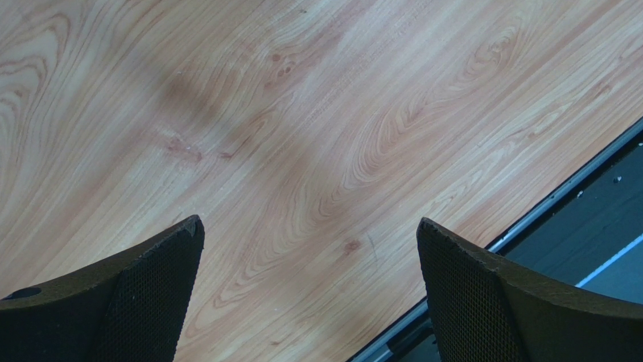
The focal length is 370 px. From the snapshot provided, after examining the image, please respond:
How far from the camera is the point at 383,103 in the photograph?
0.28m

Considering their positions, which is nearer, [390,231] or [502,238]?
[390,231]

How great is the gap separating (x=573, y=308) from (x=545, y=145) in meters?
0.32

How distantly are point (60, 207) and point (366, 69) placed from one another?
0.784ft

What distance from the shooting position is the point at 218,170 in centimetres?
27.2

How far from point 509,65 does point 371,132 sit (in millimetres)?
121

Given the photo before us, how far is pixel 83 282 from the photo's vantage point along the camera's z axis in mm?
80

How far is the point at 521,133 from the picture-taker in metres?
0.33

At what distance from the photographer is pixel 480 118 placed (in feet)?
1.01

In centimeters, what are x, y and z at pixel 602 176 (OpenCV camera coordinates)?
(28.0, -0.4, 37.3)

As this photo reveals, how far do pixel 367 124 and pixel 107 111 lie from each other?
18.2cm

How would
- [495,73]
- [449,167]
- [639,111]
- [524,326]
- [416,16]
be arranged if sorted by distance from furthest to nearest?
[639,111] → [449,167] → [495,73] → [416,16] → [524,326]

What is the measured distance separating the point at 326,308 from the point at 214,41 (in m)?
0.26

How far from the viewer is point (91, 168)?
24.8 centimetres

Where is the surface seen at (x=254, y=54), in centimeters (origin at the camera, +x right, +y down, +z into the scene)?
(-4.4, -8.3, 24.2)

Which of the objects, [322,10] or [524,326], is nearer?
[524,326]

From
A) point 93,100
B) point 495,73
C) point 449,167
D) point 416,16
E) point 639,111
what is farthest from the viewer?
point 639,111

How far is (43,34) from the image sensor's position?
208 mm

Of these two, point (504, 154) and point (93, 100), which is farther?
point (504, 154)

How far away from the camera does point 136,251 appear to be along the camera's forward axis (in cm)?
10.3

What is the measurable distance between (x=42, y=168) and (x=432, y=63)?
28.3cm

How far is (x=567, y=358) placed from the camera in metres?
0.06

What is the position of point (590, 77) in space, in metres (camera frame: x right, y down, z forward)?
(0.228, -0.088, 0.316)
